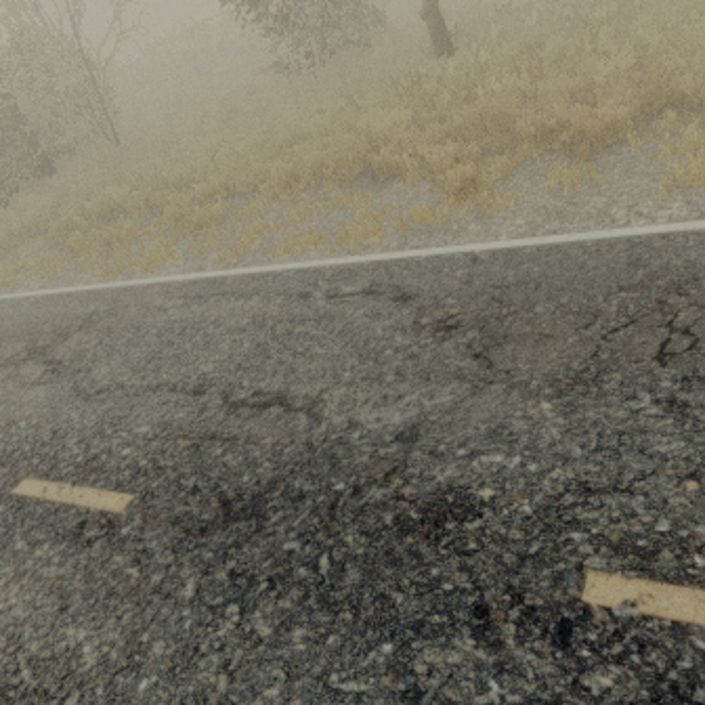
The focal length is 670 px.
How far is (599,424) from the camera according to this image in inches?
161

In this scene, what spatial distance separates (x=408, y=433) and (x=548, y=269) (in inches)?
84.9

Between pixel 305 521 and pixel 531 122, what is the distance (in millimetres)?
6203

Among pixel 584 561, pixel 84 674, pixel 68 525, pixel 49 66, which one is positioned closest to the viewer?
pixel 584 561

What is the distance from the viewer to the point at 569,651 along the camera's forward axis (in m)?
3.05

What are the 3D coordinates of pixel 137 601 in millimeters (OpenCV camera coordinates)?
(-1392, 1618, 4348)

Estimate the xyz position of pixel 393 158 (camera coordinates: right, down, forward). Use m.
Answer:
(0.58, -2.70, 9.41)

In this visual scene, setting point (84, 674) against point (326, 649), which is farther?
point (84, 674)

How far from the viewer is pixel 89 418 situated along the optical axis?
6575mm

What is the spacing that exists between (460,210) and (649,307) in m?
3.29

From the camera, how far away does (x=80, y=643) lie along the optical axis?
425 cm

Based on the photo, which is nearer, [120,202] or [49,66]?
[120,202]

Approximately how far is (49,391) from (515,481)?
5.54m

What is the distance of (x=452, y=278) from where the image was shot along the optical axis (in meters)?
6.29

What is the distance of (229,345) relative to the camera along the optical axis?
22.2 ft

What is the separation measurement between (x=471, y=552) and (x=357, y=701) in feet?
3.17

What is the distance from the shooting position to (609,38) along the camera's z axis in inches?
380

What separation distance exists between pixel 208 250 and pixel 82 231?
4.79m

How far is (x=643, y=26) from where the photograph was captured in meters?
10.6

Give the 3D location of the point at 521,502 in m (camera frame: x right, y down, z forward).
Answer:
(0.97, 0.86, 3.82)

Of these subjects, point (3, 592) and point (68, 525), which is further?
point (68, 525)

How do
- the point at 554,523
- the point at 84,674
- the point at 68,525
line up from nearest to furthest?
the point at 554,523 → the point at 84,674 → the point at 68,525

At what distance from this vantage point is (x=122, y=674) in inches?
155
